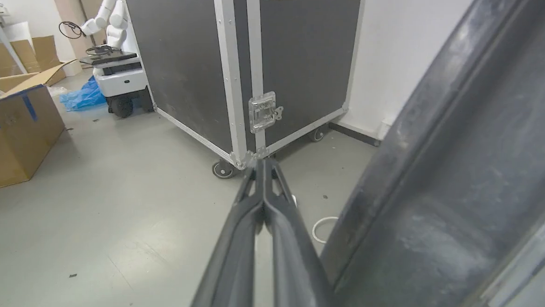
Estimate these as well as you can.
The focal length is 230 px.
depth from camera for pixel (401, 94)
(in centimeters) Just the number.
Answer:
101.3
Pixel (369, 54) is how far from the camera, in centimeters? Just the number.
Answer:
104.3
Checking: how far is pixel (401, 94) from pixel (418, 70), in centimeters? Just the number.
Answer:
12.1
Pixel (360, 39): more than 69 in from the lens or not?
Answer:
no
